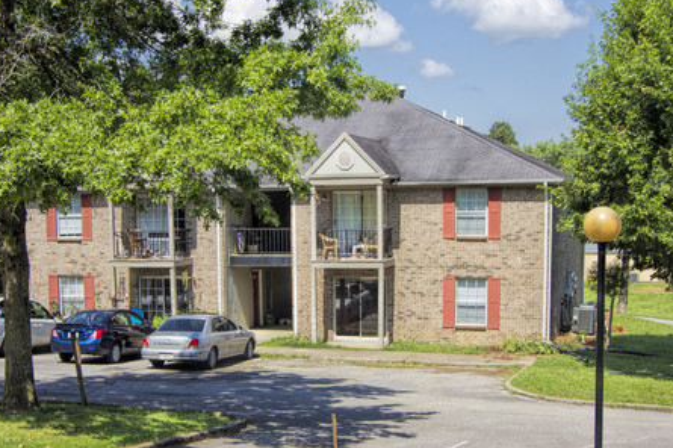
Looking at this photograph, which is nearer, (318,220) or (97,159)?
(97,159)

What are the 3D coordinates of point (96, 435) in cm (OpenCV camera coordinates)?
(-365, 320, 1178)

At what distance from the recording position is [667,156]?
18488 millimetres

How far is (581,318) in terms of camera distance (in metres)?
27.7

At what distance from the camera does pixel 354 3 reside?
43.0ft

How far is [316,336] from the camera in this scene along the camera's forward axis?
91.1ft

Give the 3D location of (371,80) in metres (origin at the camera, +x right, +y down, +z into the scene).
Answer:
(0.57, -2.34, 13.09)

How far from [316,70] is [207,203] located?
99.9 inches

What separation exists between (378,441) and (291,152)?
212 inches

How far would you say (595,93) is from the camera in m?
20.3

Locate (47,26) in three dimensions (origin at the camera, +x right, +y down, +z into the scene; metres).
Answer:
(-4.42, -3.02, 12.00)

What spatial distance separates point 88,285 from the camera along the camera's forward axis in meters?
31.3

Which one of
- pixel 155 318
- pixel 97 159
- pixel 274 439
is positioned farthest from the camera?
pixel 155 318

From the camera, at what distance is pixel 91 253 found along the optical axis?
31241 mm

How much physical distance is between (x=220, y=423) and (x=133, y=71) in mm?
6142

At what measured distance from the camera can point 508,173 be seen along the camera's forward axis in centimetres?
2636

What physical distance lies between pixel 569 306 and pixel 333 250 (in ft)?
35.0

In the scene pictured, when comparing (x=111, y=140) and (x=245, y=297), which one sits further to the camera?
(x=245, y=297)

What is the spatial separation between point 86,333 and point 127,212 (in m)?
9.59

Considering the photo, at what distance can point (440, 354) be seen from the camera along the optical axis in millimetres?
25515

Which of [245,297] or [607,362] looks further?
[245,297]

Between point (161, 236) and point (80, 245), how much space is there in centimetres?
353

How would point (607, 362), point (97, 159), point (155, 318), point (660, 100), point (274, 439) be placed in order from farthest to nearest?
point (155, 318) > point (607, 362) > point (660, 100) > point (274, 439) > point (97, 159)
